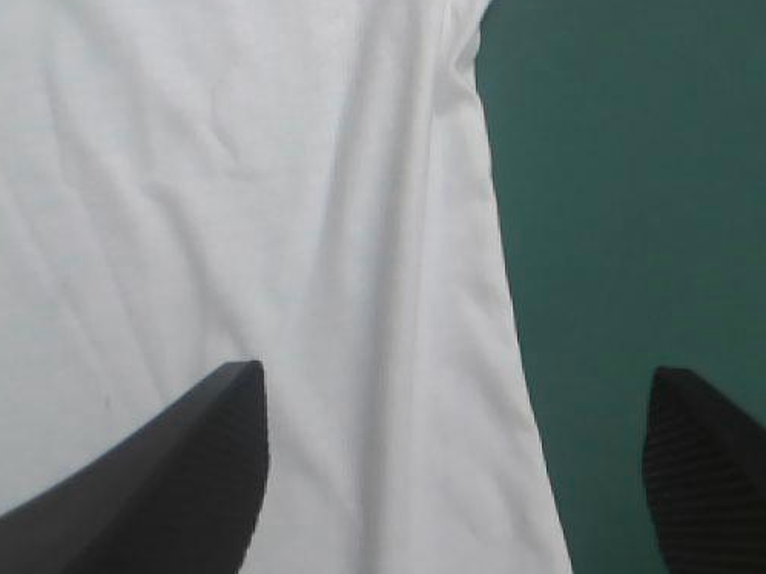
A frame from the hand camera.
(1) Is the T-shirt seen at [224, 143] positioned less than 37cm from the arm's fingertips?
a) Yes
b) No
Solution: a) Yes
